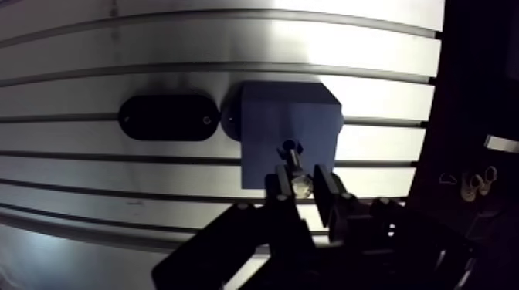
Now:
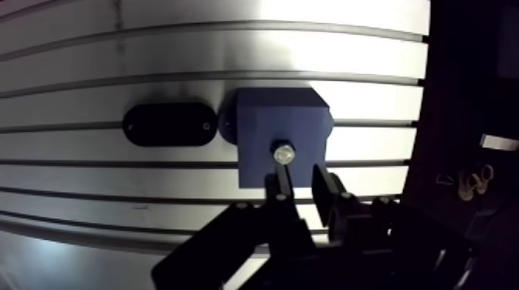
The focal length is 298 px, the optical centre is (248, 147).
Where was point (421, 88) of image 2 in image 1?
[432, 86]
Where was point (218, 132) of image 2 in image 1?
[219, 127]
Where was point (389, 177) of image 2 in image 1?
[395, 178]
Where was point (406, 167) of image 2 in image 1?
[413, 169]
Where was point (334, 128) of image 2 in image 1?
[344, 126]
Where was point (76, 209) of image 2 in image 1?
[71, 203]
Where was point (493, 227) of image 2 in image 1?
[494, 229]
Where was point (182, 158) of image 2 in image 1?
[181, 153]
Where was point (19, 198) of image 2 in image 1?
[14, 190]
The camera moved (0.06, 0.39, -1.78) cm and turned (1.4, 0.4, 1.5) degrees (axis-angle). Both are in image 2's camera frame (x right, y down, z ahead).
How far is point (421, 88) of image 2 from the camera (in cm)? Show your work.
Match in image 1: (432, 86)
Lens distortion: too large to triangulate
Depth by eye ~ 28.8 cm
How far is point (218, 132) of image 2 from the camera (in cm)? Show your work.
Match in image 1: (219, 127)
Lens distortion: small
Without the rotation = (219, 127) rotated by (-1.4, -0.4, -1.5) degrees = (217, 135)
Parallax in y = 135 - 132 = 3 px, too small to triangulate
Depth by eye ~ 31.3 cm
